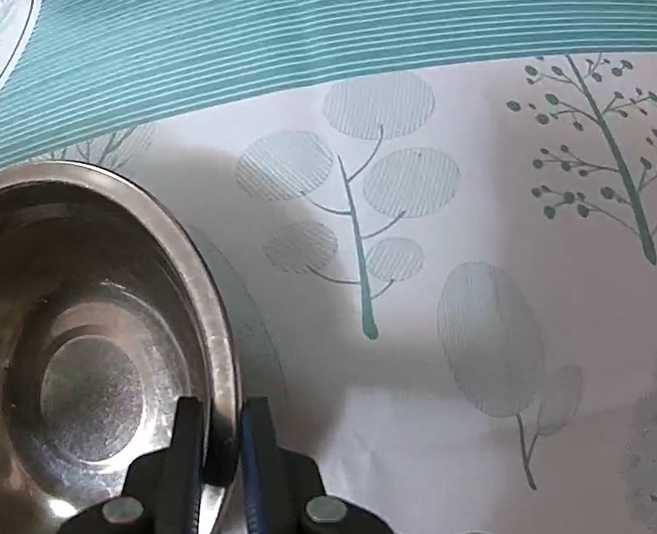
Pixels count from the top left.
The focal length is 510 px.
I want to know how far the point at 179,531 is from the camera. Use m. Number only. 0.073
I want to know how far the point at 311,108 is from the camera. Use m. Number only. 0.191
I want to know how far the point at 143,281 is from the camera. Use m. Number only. 0.161
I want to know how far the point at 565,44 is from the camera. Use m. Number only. 0.190
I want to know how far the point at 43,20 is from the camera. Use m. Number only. 0.221
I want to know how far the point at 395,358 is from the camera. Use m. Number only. 0.167
